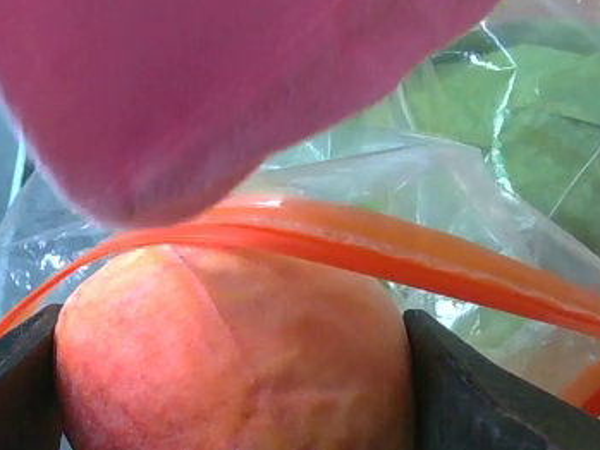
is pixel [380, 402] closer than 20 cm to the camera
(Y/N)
Y
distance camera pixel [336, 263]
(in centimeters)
11.7 cm or so.
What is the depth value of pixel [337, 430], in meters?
Around 0.105 m.
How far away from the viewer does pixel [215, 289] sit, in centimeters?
Estimated at 11.0 cm.
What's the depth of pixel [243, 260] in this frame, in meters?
Close to 0.114 m.
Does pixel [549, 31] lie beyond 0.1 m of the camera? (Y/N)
Y
